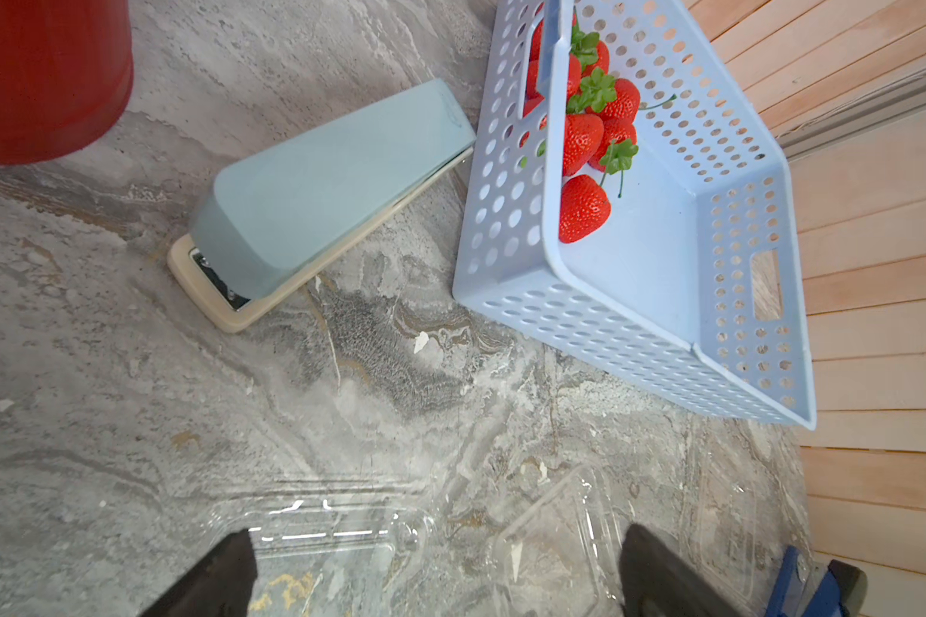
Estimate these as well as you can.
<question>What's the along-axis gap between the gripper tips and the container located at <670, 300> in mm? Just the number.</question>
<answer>284</answer>
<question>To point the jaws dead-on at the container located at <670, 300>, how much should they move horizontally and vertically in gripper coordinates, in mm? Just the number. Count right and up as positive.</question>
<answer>[223, -71]</answer>
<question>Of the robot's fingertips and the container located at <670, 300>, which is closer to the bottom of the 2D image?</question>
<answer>the robot's fingertips</answer>
